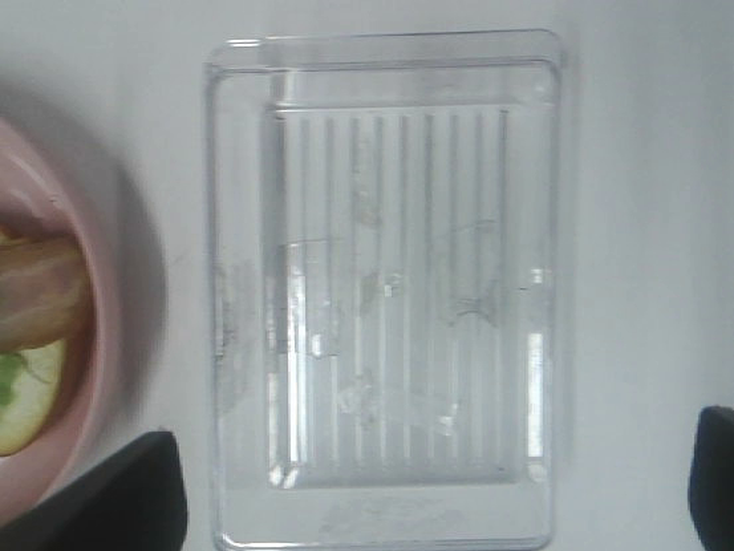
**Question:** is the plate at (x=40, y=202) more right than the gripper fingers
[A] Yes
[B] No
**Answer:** [B] No

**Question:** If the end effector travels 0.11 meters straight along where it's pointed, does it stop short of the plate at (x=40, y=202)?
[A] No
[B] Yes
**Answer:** [B] Yes

